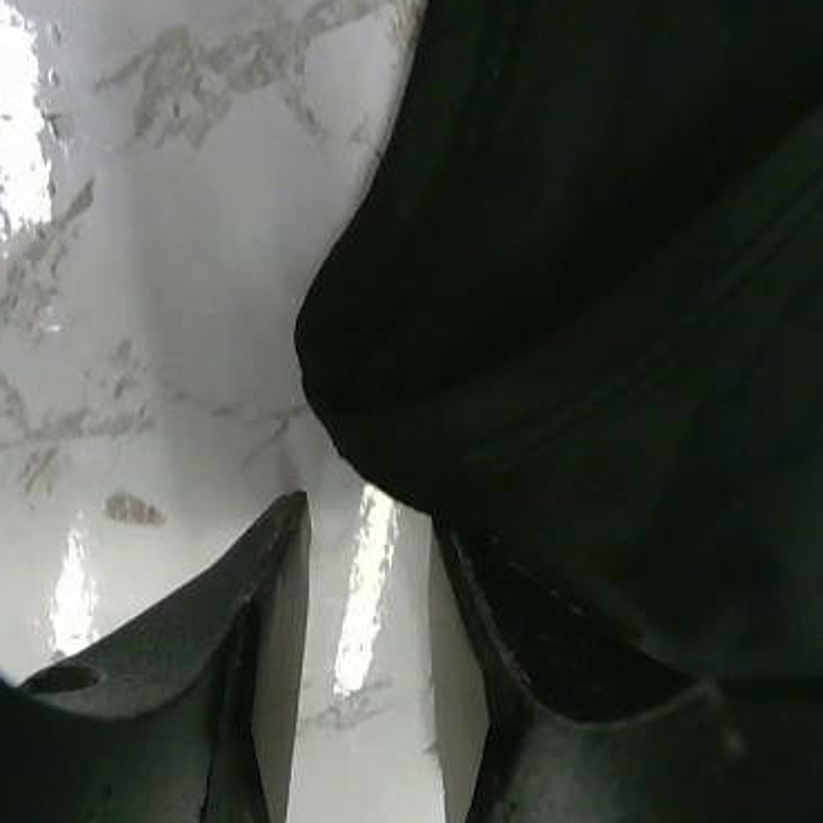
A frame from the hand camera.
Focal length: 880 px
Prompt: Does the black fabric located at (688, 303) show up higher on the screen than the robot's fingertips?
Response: yes

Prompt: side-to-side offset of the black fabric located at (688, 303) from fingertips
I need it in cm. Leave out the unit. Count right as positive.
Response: 5.2

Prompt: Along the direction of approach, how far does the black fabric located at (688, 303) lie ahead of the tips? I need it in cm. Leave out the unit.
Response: 2.0

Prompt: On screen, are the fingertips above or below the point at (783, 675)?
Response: above

